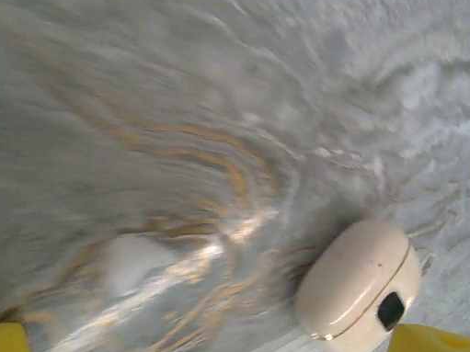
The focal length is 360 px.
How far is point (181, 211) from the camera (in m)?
0.11
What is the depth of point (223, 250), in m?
0.12
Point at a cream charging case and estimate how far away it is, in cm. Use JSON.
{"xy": [360, 289], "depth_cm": 12.7}
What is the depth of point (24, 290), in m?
0.10
